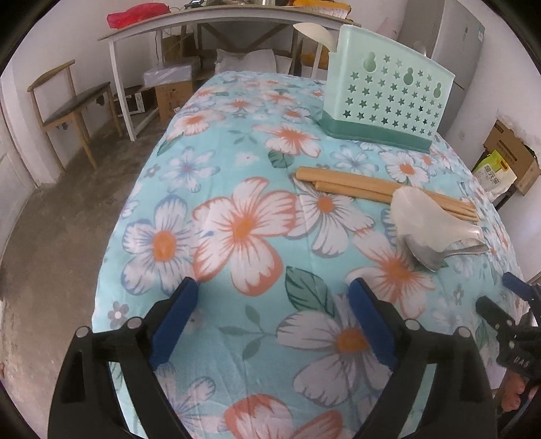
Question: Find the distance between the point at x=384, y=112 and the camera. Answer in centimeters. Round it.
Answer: Somewhere near 20 cm.

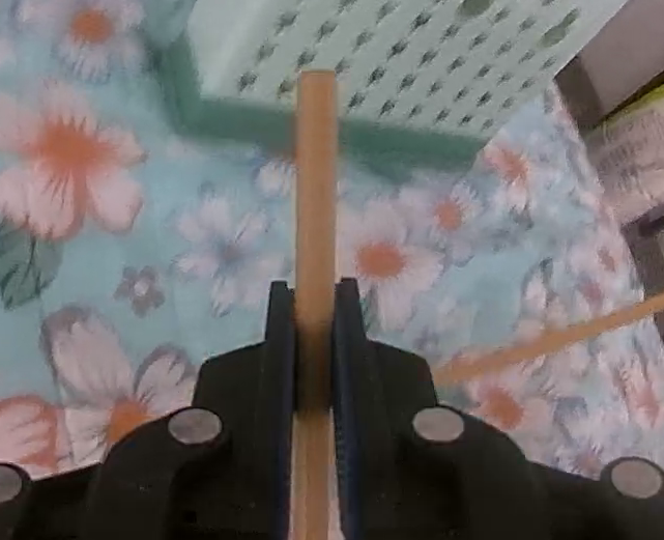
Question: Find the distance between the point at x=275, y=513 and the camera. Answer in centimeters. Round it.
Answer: Somewhere near 7 cm.

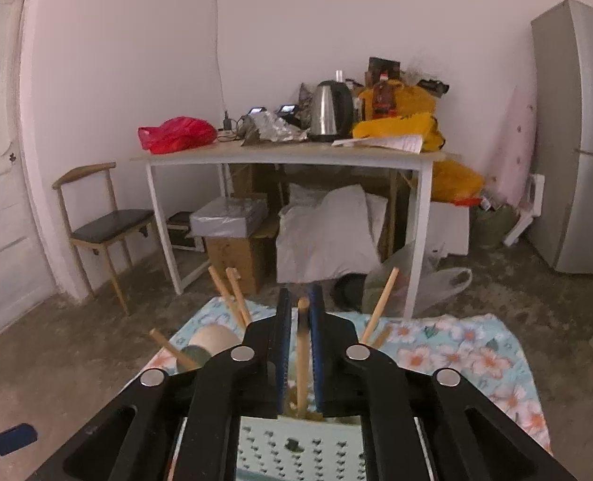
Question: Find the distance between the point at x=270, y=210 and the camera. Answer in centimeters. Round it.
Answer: Somewhere near 152 cm.

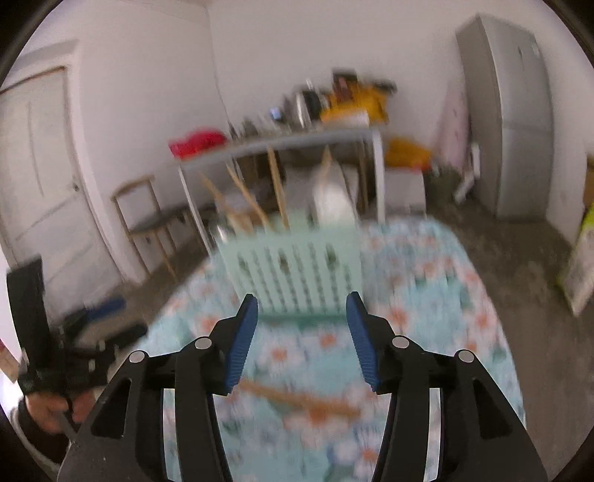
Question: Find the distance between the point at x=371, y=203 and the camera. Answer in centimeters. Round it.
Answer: Somewhere near 159 cm.

